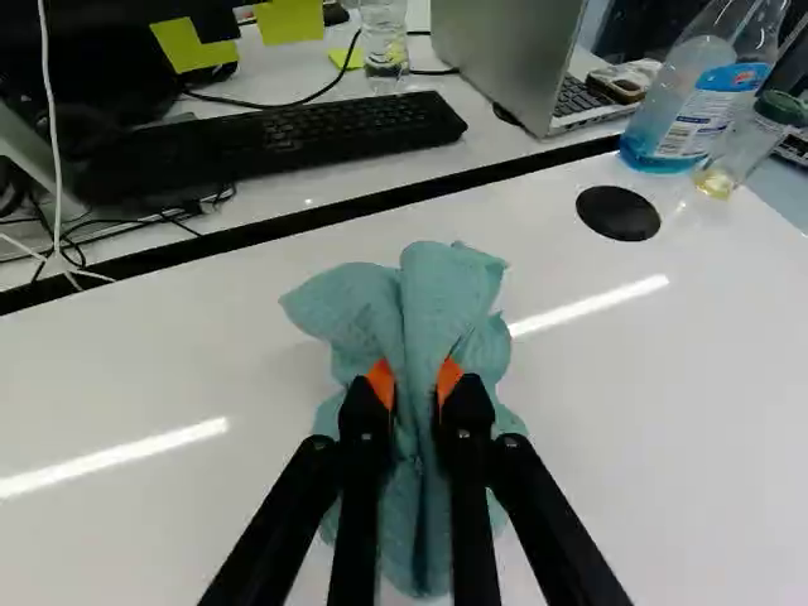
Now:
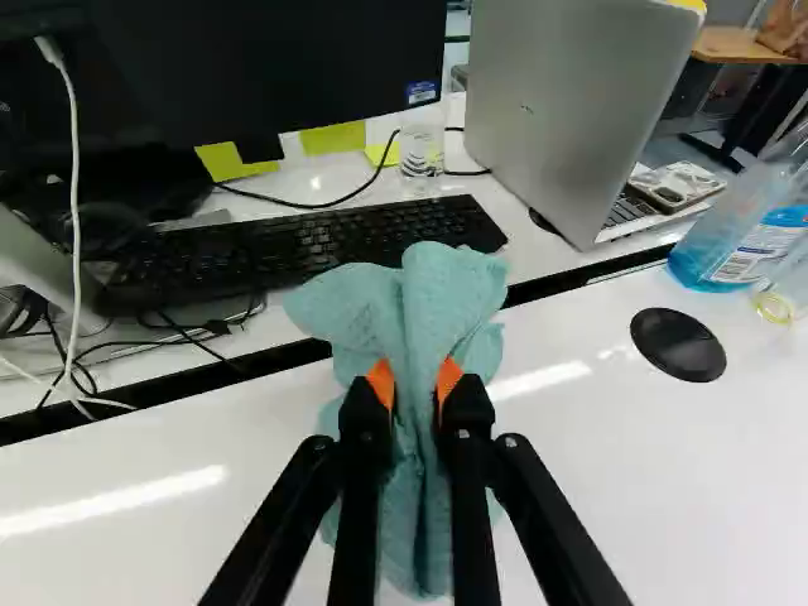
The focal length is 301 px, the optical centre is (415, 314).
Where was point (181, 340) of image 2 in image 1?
[159, 219]
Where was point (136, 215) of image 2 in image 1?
[105, 117]
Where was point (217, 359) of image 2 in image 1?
[195, 235]
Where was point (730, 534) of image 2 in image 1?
[642, 348]
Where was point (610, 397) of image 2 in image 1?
[550, 254]
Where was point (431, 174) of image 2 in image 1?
[395, 72]
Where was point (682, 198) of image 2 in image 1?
[639, 88]
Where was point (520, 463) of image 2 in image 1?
on the gripper
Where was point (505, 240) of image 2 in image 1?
[465, 127]
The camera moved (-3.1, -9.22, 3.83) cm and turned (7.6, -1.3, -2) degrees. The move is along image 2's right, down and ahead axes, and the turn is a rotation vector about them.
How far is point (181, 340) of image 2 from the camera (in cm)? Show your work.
Match in image 1: (159, 219)
Lens distortion: small
With the camera's turn undone = (159, 219) rotated by (-7.6, 1.3, 2) degrees = (181, 254)
Shift in y = 254 - 340 = -86 px
Pixels from centre = 254 - 314 = -60 px
Depth = (focal length * move down - pixels from centre * move ahead) / shift = (301 * (-9.22) - (-60) * 3.83) / (-86) = (-2775.22 - (-229.8)) / (-86) = -2545.42 / (-86) = 29.6 cm
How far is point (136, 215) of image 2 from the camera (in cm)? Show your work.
Match in image 1: (105, 117)
Lens distortion: too large to triangulate
Estimated depth ~ 37.7 cm
